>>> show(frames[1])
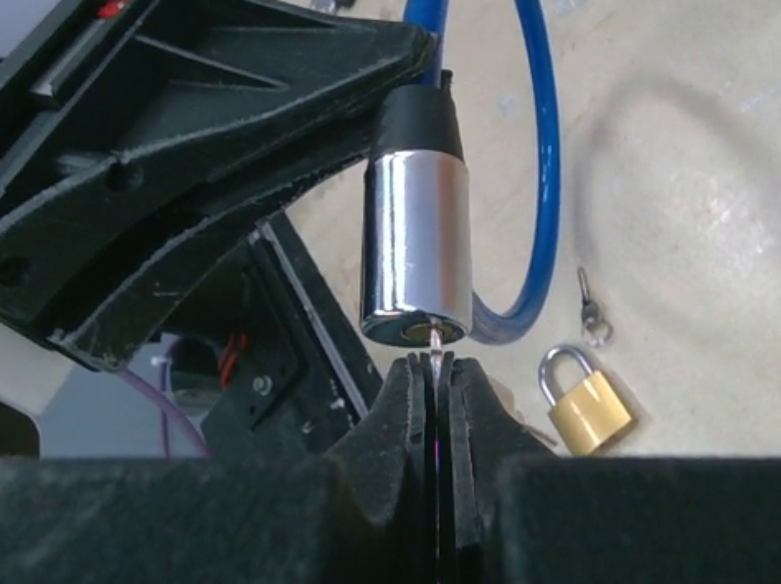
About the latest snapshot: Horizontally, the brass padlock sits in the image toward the right.
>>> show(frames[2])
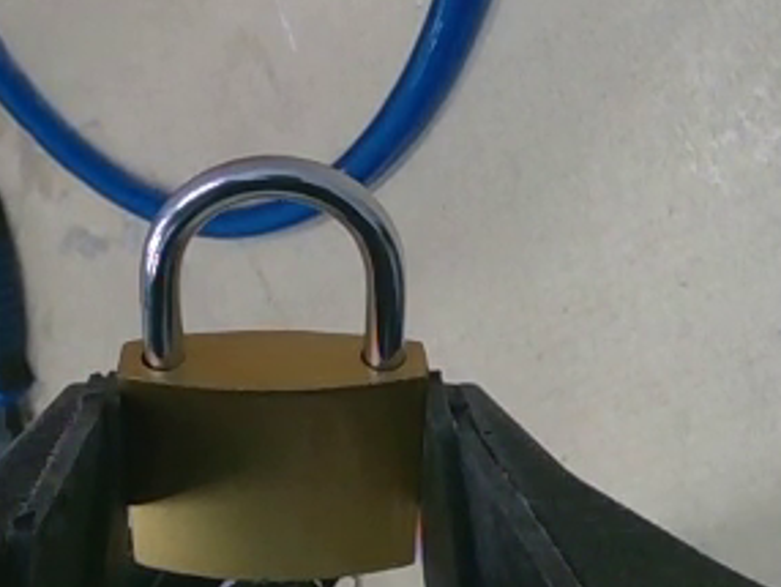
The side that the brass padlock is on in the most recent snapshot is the left.
